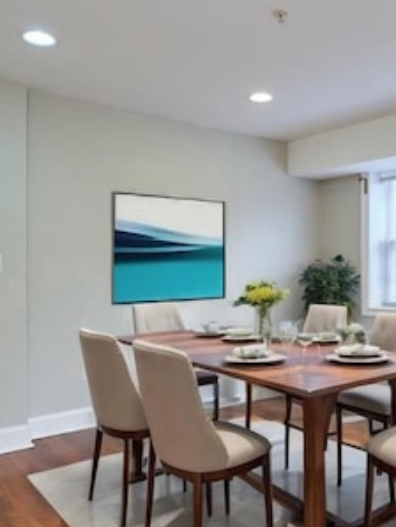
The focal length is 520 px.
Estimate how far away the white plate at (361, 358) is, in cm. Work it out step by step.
Edges: (324, 357), (390, 360)
Real span ≈ 31.9 cm
Span in pixels = √((390 − 324)² + (360 − 357)²) = 66 px
Distance = focal length × real span ÷ span in pixels = 520 × 31.9 ÷ 66 = 251.3 cm
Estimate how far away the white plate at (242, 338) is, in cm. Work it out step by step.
Edges: (221, 338), (257, 336)
Real span ≈ 22.4 cm
Span in pixels = √((257 − 221)² + (338 − 336)²) = 36 px
Distance = focal length × real span ÷ span in pixels = 520 × 22.4 ÷ 36 = 323.6 cm
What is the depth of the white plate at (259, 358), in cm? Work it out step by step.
Edges: (224, 358), (287, 358)
Real span ≈ 30.3 cm
Span in pixels = 287 − 224 = 63 px
Distance = focal length × real span ÷ span in pixels = 520 × 30.3 ÷ 63 = 250.1 cm
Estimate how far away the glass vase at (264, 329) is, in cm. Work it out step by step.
Edges: (264, 307), (265, 350)
Real span ≈ 24.7 cm
Span in pixels = √((265 − 264)² + (350 − 307)²) = 43 px
Distance = focal length × real span ÷ span in pixels = 520 × 24.7 ÷ 43 = 298.7 cm
